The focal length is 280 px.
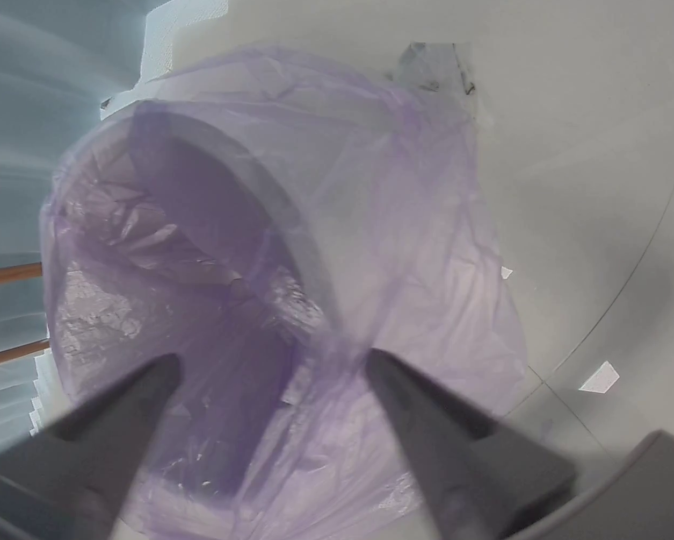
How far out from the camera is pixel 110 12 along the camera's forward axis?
0.669 feet

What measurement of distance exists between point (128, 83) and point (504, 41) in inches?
21.21

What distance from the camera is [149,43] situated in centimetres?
30.8

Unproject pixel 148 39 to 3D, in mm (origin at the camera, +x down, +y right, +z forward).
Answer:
(-400, -315, 302)

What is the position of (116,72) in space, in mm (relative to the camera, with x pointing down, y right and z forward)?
(-290, -320, 259)

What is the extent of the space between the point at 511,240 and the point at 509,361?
0.431ft

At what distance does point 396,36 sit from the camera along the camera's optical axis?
0.26m

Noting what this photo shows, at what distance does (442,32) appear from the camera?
25.2 cm

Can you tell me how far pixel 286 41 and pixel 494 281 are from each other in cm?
38.8

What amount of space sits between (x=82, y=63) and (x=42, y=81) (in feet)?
0.33

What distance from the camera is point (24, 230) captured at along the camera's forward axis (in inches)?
11.58

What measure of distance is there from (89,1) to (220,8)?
20.7cm

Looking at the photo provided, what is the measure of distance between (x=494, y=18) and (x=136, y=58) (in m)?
0.52

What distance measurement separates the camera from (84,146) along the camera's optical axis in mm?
99

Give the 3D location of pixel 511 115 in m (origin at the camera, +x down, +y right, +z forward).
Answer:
(-0.158, 0.201, 0.260)

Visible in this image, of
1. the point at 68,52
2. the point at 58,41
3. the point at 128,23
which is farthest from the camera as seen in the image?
the point at 128,23

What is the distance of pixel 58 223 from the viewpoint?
112 mm

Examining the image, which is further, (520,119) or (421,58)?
(520,119)

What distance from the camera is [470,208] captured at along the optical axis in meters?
0.28

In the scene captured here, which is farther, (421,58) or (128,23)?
(128,23)

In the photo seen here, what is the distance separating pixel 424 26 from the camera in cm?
25.3

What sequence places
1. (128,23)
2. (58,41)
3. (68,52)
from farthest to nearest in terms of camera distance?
1. (128,23)
2. (68,52)
3. (58,41)
